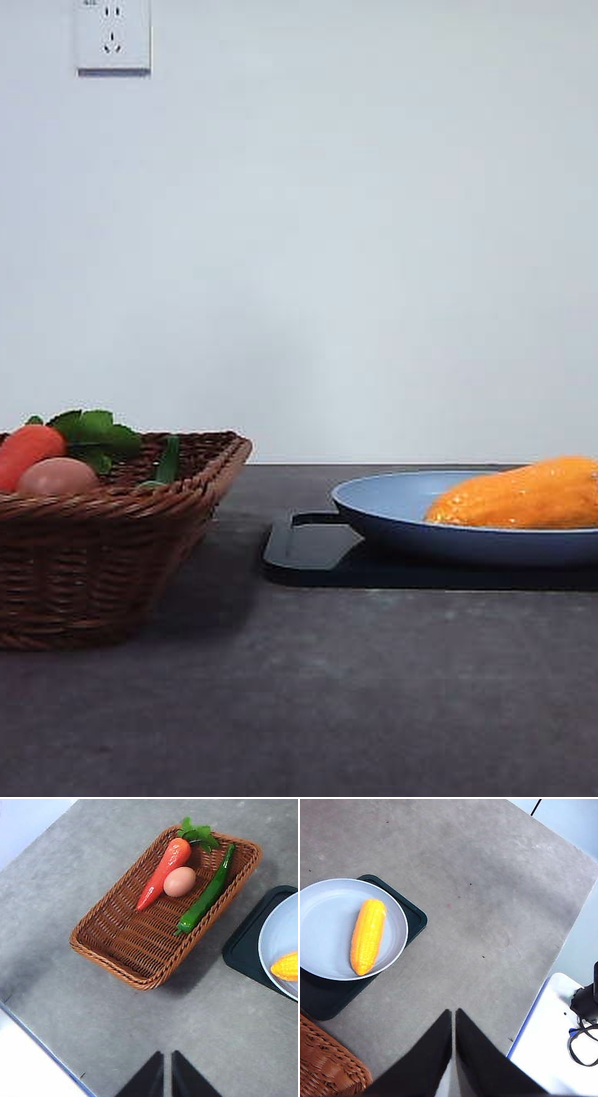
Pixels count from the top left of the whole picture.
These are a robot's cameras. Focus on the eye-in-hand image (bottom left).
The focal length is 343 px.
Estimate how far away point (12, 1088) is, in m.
0.507
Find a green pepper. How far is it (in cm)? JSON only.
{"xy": [205, 900], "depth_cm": 52.2}
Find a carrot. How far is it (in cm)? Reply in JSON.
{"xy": [163, 863], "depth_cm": 56.5}
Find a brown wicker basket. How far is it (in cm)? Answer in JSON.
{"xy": [137, 938], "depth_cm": 56.2}
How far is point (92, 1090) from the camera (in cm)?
46.5
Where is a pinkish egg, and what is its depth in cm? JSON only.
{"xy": [180, 881], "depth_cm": 55.0}
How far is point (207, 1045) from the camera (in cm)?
44.7
